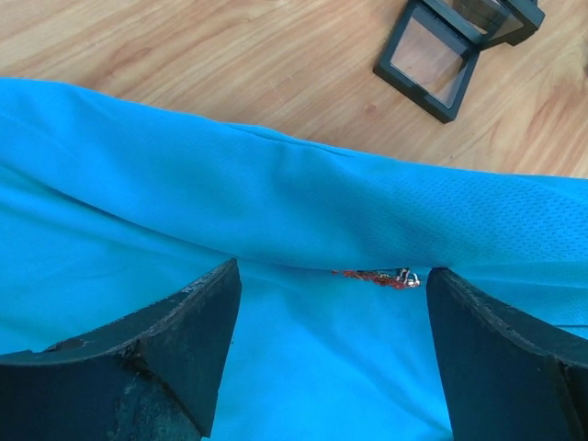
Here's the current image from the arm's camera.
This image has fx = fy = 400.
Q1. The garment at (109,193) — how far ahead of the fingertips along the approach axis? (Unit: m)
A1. 0.046

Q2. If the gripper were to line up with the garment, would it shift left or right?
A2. left

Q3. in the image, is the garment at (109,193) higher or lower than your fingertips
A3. higher

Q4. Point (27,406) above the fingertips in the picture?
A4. no

